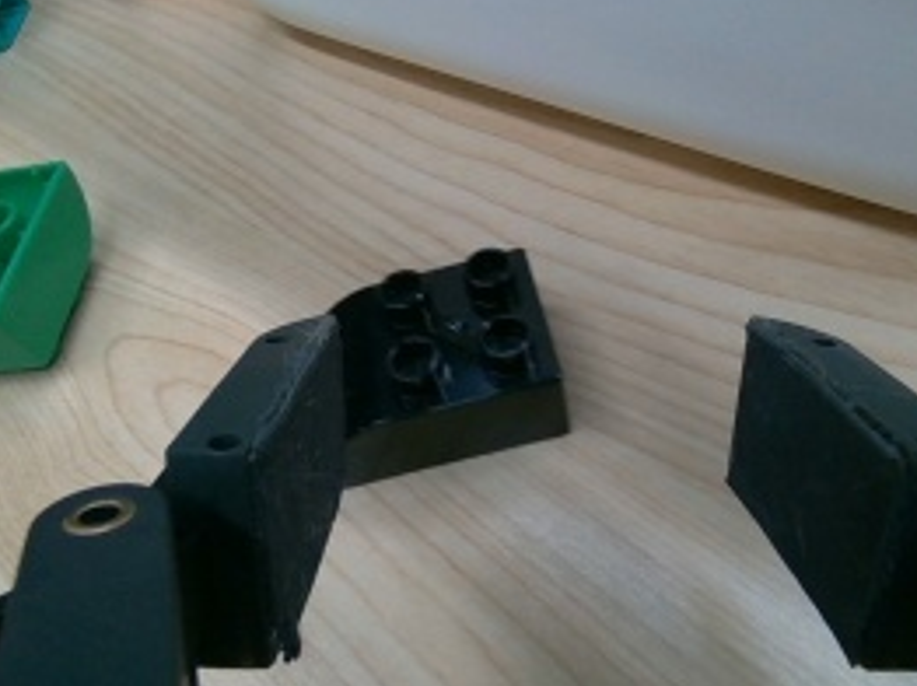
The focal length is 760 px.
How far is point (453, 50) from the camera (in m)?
0.188
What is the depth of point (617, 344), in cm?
15.1
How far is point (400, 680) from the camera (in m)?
0.121
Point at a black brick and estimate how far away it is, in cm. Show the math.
Position in the image: (449, 358)
Endpoints: (415, 270), (462, 456)
Size in pixels = sqrt((462 - 415)**2 + (456 - 270)**2) = 192 px
Real size ~ 3.5 cm
Distance = focal length * real size / size in pixels = 760 * 3.5 / 192 = 13.9 cm
